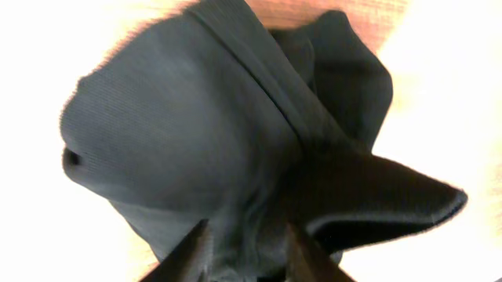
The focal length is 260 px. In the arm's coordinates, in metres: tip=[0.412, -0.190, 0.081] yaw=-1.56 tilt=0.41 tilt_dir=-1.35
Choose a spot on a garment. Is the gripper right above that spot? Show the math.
Garment: at (222, 122)
Going straight down, the gripper lands at: (204, 156)
Offset right in the picture ≈ 0.012 m
Offset up in the picture ≈ 0.021 m
Picture right, in the arm's axes = (cos(yaw), sin(yaw)) = (cos(-1.56), sin(-1.56)) = (0.011, -1.000)
Picture up, in the arm's axes = (-sin(yaw), cos(yaw)) = (1.000, 0.011)
Move = offset right × picture right + offset up × picture up = 0.012 × (0.011, -1.000) + 0.021 × (1.000, 0.011) = (0.021, -0.012) m
Target = tip + move = (0.412, -0.190) + (0.021, -0.012) = (0.433, -0.202) m
Distance to move = √(0.021² + (-0.012)²) = 0.024 m
Lined up (within 0.02 m)? 0.024 ≥ 0.02, so no
